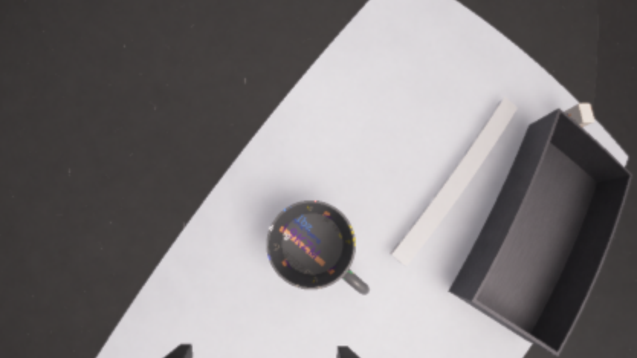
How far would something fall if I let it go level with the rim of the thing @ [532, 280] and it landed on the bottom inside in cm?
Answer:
6 cm.
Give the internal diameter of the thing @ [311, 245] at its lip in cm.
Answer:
7 cm.
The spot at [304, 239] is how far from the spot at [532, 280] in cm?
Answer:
24 cm.
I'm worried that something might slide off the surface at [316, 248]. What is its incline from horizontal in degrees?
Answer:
0°.
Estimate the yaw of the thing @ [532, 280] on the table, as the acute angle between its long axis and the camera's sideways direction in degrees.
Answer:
59°.
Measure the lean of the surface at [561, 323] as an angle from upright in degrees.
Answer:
0°.
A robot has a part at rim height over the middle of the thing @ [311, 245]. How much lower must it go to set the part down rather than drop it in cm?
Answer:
6 cm.
